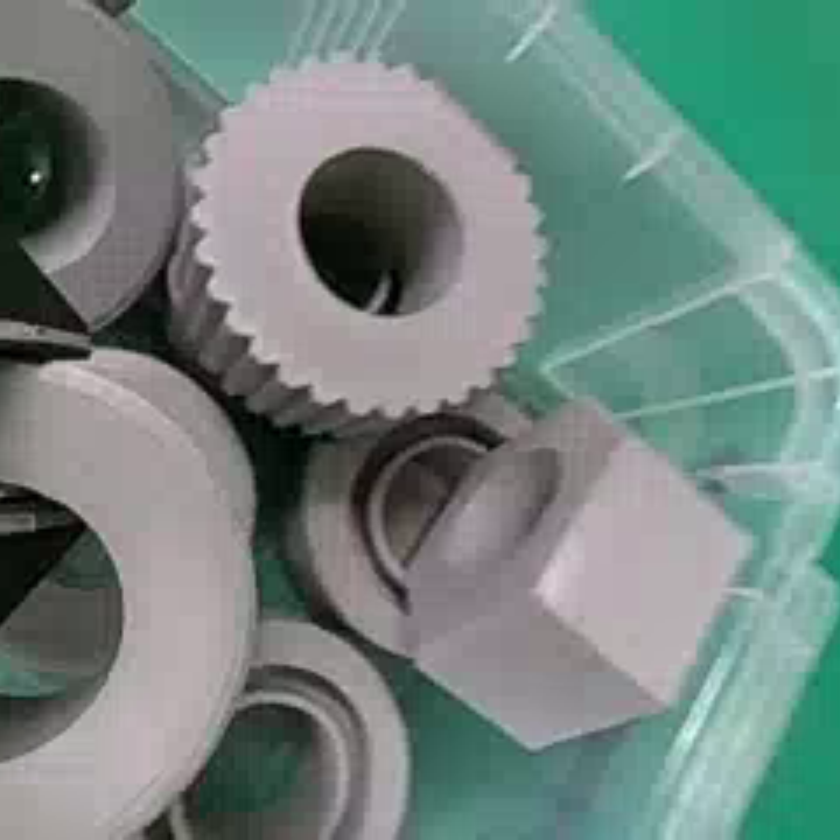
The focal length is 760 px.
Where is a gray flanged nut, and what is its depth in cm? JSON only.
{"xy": [582, 551], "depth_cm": 18.4}
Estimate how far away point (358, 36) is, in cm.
24.1
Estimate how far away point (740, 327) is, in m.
0.240
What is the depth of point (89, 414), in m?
0.142
